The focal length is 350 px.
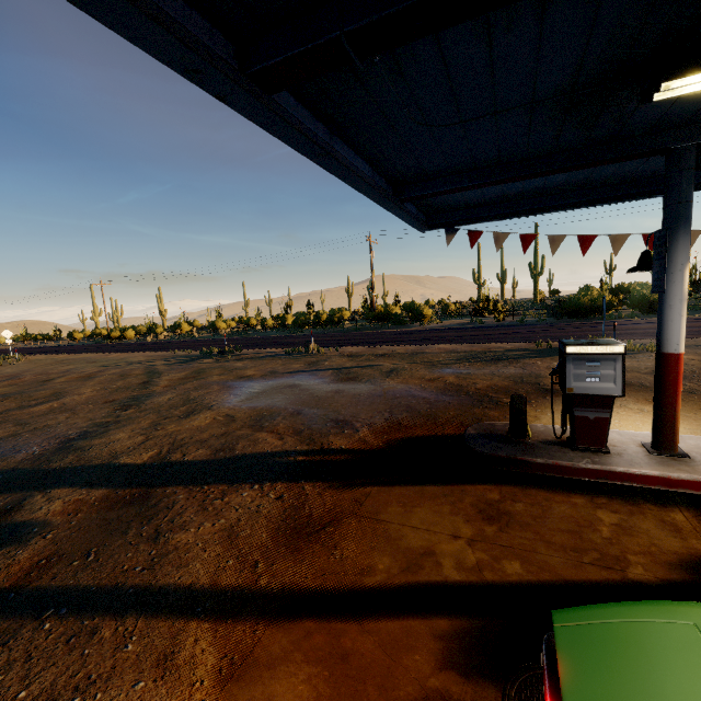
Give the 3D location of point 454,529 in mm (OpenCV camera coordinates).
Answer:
(1120, 1938, 3793)

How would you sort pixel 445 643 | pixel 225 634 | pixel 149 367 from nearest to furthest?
pixel 445 643 → pixel 225 634 → pixel 149 367

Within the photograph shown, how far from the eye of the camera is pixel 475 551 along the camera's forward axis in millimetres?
3447

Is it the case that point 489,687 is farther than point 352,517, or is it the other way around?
point 352,517

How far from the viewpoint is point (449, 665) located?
2.40 metres

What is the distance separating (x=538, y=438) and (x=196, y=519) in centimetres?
502

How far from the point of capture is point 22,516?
463 centimetres

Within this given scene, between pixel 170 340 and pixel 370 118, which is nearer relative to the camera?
pixel 370 118

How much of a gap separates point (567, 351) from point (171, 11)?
5.21 meters

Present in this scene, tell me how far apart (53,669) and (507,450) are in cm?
524

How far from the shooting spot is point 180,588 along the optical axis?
3248mm

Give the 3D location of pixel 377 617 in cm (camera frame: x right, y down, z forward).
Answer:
(21, 214, 281)

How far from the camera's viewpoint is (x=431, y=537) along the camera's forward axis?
3.70 m

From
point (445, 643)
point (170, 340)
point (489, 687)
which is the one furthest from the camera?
point (170, 340)

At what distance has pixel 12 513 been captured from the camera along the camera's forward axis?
476 cm

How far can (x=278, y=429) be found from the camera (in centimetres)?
729

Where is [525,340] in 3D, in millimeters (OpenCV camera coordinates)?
(7675, -457, 15398)

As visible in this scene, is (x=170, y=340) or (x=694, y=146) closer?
(x=694, y=146)

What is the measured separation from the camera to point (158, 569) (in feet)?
11.5

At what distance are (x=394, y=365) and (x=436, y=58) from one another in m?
10.6

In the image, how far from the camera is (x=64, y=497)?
5.05 meters

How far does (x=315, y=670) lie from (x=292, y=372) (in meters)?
11.1

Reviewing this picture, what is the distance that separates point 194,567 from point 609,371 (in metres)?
5.46
